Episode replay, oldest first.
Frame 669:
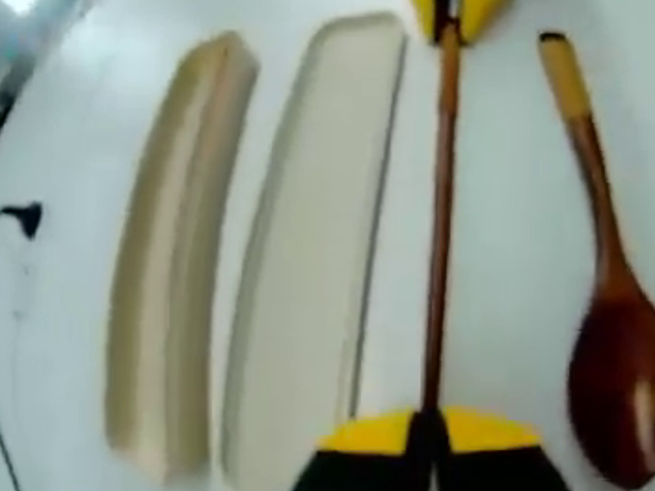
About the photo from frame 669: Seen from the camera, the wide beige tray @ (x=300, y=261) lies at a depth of 158mm.
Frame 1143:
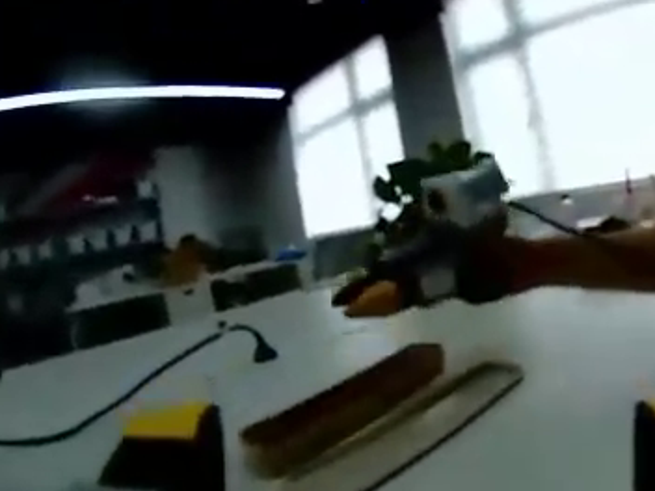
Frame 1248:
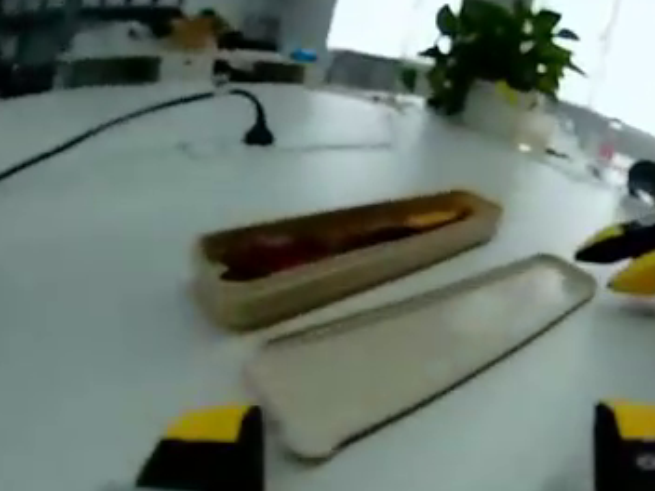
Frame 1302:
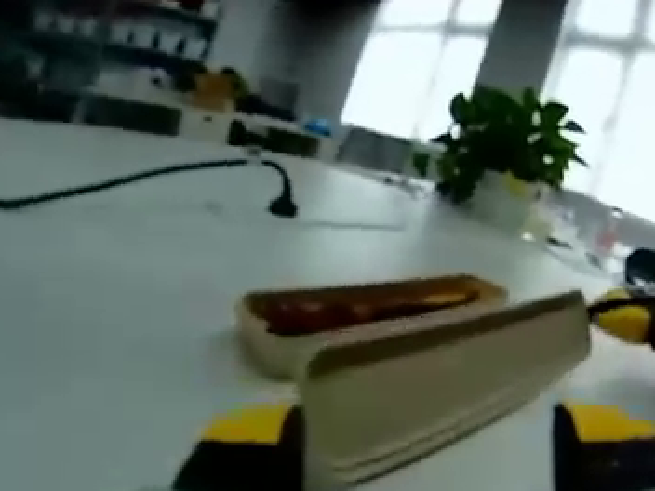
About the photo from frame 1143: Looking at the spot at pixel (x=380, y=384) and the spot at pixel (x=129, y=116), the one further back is the spot at pixel (x=129, y=116).
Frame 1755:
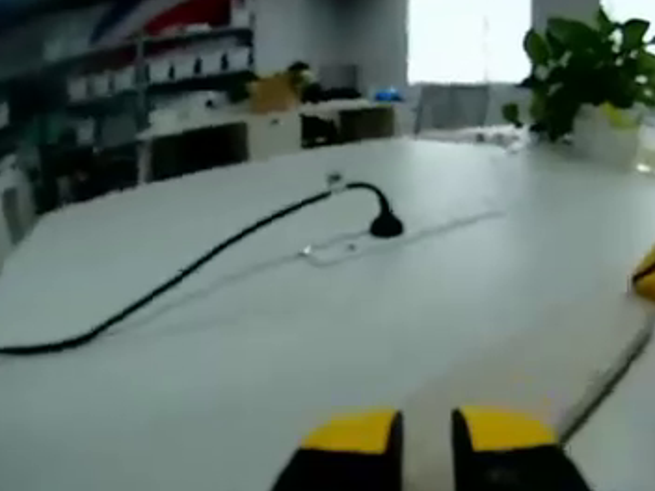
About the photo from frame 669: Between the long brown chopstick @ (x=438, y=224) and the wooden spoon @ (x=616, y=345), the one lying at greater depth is the long brown chopstick.
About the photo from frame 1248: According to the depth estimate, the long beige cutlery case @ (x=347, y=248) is 212mm from the camera.
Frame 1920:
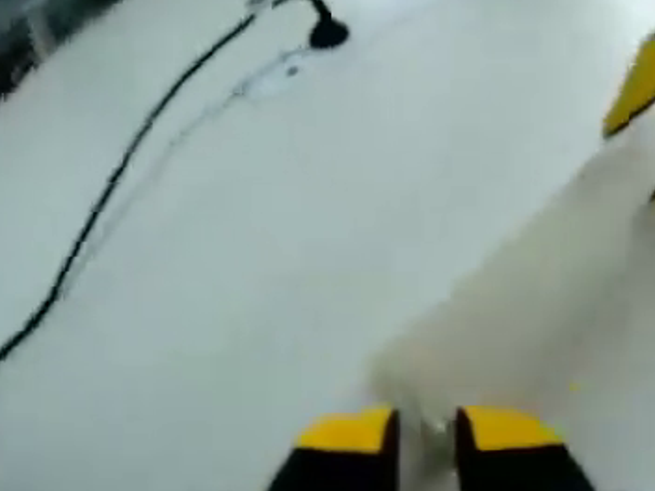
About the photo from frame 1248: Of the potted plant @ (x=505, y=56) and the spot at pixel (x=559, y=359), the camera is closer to the spot at pixel (x=559, y=359).
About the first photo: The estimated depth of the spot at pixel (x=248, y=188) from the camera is 186mm.
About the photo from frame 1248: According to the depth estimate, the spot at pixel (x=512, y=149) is 733mm from the camera.
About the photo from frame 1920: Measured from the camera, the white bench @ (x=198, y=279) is 215mm away.
